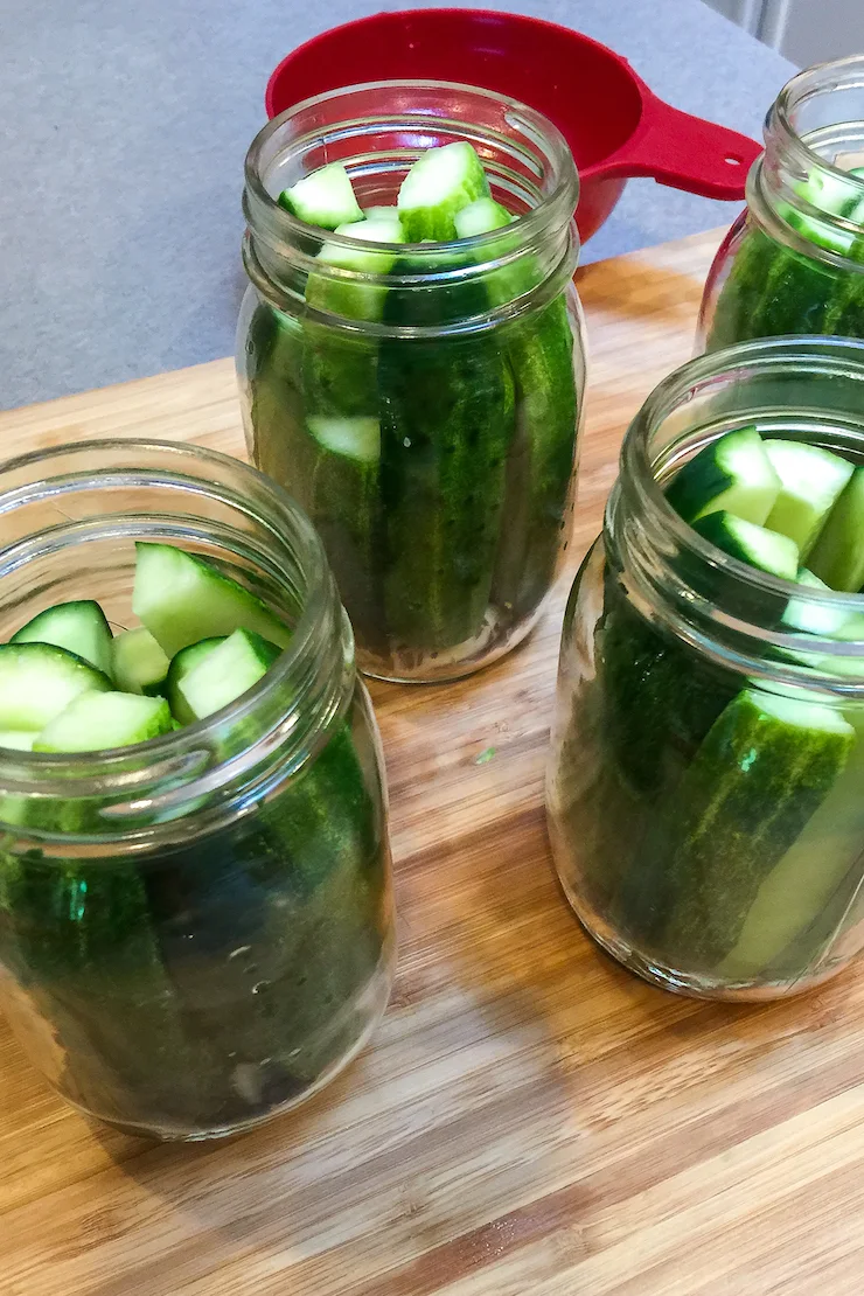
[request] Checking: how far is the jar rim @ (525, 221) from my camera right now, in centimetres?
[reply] That's 40.9 centimetres.
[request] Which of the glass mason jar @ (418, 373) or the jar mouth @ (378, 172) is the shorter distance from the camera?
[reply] The glass mason jar, I think.
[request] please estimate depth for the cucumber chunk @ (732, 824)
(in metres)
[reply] Somewhere near 0.371 metres.
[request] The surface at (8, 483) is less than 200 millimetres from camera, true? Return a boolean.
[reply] false
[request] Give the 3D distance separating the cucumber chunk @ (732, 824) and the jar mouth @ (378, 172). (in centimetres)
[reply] Looks like 22.8 centimetres.
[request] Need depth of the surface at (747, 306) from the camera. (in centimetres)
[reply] 47.0 centimetres, roughly.
